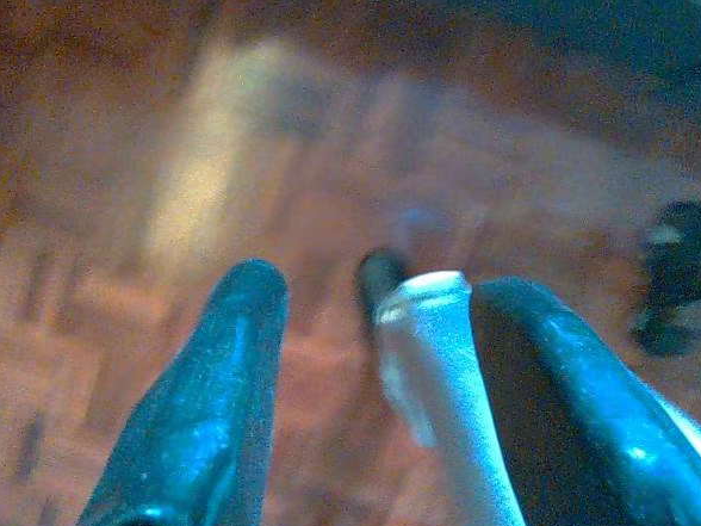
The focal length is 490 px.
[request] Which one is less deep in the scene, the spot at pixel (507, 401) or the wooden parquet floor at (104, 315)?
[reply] spot at pixel (507, 401)
